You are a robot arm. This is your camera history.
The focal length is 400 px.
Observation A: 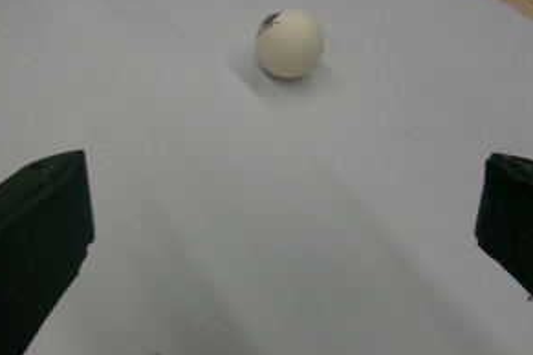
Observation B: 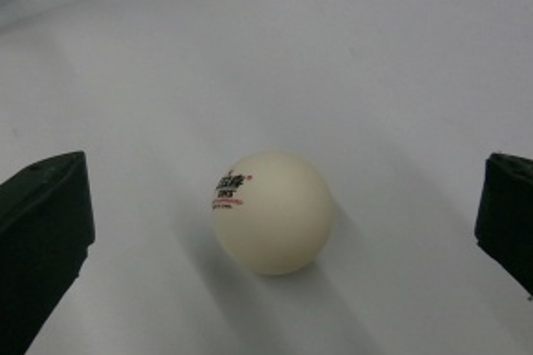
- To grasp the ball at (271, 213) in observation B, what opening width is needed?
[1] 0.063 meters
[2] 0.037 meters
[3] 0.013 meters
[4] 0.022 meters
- [2] 0.037 meters
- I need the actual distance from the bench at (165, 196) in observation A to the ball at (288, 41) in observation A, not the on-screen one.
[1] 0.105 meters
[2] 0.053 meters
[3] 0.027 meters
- [1] 0.105 meters
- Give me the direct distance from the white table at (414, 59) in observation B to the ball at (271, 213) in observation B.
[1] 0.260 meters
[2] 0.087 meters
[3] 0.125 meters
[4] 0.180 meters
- [3] 0.125 meters
